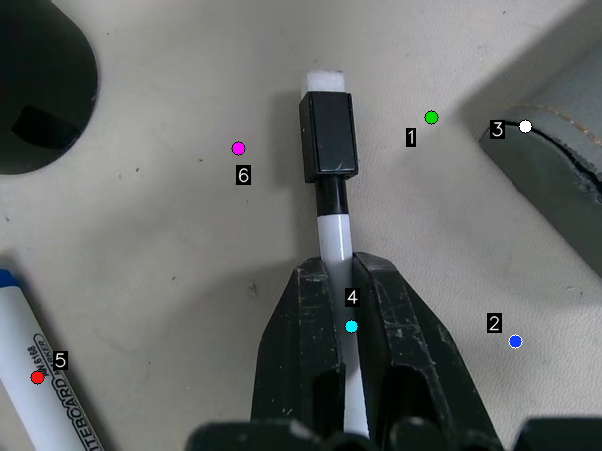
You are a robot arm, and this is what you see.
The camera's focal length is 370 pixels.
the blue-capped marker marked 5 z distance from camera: 108 mm
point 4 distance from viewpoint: 95 mm
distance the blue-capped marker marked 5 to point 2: 139 mm
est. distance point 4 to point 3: 67 mm
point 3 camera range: 92 mm
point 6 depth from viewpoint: 117 mm
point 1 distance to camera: 112 mm
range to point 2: 105 mm
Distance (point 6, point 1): 60 mm
